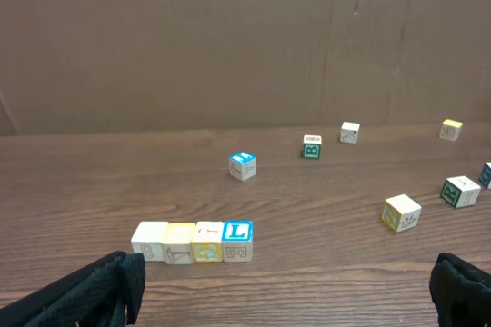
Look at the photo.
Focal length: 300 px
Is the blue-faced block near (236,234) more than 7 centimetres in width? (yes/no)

No

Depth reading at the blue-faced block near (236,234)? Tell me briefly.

Roughly 30 centimetres from the viewpoint.

